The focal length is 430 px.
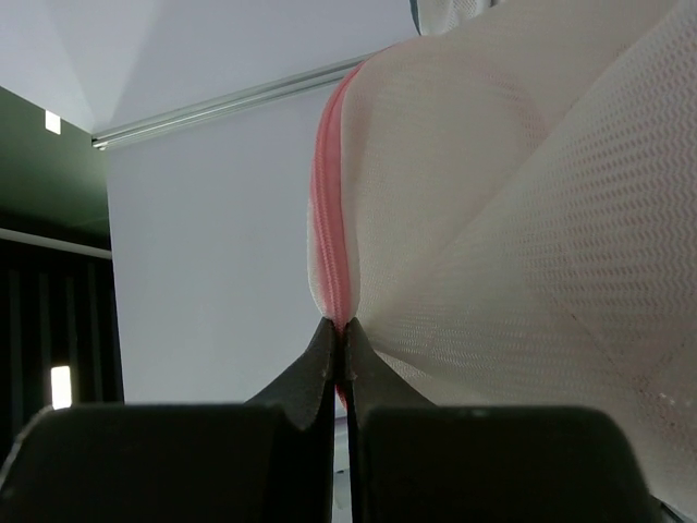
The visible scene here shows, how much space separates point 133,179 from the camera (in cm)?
105.4

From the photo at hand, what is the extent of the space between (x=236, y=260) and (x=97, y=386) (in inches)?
61.50

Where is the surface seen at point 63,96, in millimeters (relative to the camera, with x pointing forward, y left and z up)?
(911, 612, 359)

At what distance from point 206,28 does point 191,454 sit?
0.911 metres

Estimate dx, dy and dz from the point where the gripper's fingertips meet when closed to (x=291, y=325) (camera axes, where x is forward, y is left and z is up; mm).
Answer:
(781, 118, -116)

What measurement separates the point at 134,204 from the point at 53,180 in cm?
93.1

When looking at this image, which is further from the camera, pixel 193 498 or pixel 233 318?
pixel 233 318

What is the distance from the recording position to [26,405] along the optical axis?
173.8 centimetres

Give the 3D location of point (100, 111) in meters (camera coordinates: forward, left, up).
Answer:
(0.985, 0.575, 0.352)

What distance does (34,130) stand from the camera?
4.710 feet

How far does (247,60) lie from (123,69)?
0.249m

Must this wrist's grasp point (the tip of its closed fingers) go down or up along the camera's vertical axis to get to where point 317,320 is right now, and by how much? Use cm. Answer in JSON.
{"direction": "down", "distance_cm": 10.5}

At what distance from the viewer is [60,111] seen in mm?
963

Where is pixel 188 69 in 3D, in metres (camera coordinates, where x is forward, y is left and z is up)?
(0.887, 0.331, 0.406)

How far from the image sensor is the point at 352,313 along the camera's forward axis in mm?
139

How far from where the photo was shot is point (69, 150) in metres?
1.556

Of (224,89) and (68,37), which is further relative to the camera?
(224,89)

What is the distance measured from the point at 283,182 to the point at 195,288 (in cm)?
32.0

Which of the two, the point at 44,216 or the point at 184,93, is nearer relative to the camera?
the point at 184,93

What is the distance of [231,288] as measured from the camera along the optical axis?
0.970 metres

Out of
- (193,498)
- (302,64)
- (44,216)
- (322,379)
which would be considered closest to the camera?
(193,498)

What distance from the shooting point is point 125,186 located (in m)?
1.057

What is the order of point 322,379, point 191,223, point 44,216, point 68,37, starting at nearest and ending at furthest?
point 322,379, point 68,37, point 191,223, point 44,216

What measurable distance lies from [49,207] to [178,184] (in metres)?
1.217

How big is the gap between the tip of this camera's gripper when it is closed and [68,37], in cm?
88.7

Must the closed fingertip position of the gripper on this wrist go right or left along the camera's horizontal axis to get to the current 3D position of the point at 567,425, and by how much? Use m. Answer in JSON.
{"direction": "right", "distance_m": 0.019}

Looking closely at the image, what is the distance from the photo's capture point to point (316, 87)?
973 millimetres
